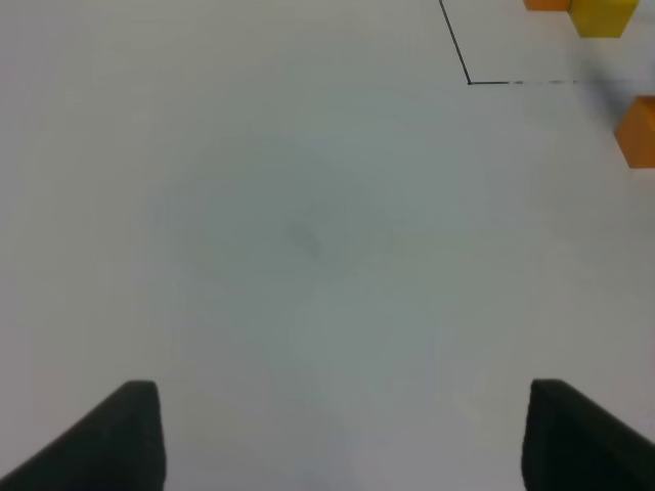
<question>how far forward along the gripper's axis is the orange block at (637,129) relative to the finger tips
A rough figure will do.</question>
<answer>0.36 m more.</answer>
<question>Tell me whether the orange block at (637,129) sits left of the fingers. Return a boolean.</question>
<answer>false</answer>
